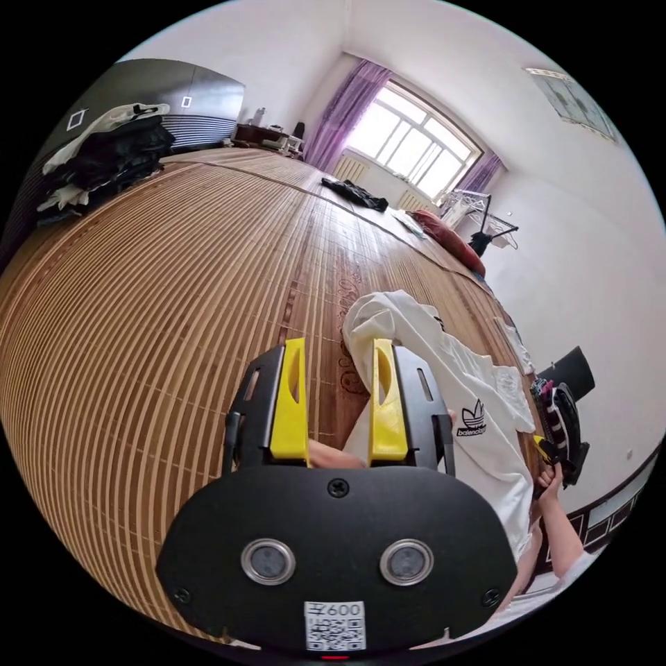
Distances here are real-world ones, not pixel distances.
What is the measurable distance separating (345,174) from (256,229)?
3993 millimetres

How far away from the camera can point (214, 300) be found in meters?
0.153

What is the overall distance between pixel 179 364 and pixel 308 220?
1.158 feet

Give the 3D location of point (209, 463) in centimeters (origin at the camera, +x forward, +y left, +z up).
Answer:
(8.7, 7.4, -7.3)

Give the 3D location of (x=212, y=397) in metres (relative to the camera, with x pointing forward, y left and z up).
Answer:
(0.111, 0.081, -0.038)

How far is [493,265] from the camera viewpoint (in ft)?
8.654

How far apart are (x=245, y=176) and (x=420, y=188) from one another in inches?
167.23

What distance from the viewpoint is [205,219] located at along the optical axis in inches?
8.40

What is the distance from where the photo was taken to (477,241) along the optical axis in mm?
2169

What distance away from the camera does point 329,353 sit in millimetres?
181

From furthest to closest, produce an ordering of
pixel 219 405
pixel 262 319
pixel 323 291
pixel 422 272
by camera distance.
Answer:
pixel 422 272 → pixel 323 291 → pixel 262 319 → pixel 219 405

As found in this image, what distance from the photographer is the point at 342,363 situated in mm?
181

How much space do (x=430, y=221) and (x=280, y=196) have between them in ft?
4.357

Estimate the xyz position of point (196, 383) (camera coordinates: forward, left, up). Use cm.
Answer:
(11.1, 9.4, -2.9)

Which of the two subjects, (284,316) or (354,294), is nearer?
(284,316)

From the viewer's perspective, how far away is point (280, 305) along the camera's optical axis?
0.616 ft

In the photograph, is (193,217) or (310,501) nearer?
(310,501)

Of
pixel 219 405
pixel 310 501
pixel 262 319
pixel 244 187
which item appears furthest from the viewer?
pixel 244 187

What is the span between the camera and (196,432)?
94mm

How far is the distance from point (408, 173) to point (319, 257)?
14.213ft

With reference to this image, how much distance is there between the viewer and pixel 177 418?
0.091m

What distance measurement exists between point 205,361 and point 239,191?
38.8 centimetres

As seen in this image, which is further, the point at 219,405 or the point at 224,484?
the point at 219,405
